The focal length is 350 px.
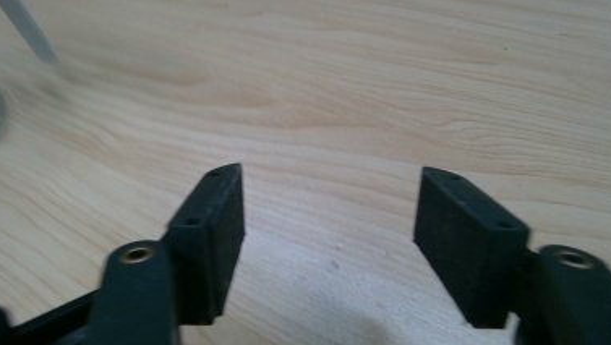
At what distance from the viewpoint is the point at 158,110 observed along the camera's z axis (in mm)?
202

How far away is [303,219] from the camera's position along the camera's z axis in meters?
0.152

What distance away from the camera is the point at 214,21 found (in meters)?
0.274

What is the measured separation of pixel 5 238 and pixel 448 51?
0.266 metres

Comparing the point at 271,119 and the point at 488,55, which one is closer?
the point at 271,119

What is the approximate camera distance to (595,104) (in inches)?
7.91

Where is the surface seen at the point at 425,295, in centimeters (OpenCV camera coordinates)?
(4.4, 4.6, 13.0)

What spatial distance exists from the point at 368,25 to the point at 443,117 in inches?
4.34

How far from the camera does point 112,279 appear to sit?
5.9 centimetres

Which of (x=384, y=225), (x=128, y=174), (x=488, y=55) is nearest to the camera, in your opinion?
(x=384, y=225)

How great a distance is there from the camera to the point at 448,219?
3.28 inches

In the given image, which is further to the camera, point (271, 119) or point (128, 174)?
point (271, 119)

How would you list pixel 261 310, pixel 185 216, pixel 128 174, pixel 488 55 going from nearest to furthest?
pixel 185 216, pixel 261 310, pixel 128 174, pixel 488 55

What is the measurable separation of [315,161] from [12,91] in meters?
0.199

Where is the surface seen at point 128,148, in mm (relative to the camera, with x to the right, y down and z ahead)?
(-92, -13, 182)

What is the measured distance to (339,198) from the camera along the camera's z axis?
0.522 ft

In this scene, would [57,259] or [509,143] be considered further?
[509,143]

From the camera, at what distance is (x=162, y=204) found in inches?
6.23

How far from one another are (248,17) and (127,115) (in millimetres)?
132

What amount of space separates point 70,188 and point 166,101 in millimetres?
72

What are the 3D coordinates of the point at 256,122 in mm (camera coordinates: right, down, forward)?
(-27, -28, 194)

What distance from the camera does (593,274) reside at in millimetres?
62

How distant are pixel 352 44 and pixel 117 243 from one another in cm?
19.2
